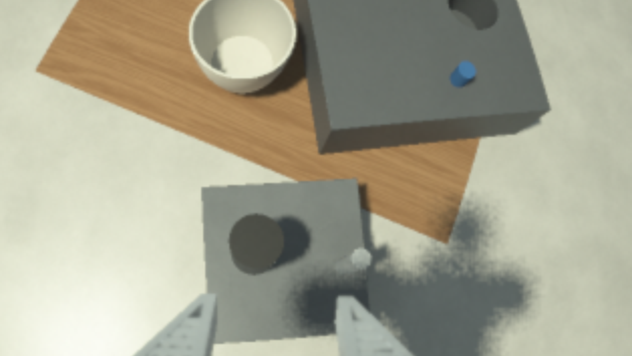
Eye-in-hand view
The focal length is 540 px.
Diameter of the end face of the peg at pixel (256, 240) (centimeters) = 3
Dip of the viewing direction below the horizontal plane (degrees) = 74
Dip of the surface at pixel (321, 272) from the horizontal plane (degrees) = 0
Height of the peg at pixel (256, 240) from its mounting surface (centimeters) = 6
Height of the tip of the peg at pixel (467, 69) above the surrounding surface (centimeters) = 2
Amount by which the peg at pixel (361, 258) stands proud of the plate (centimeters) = 6
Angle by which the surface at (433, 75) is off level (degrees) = 0
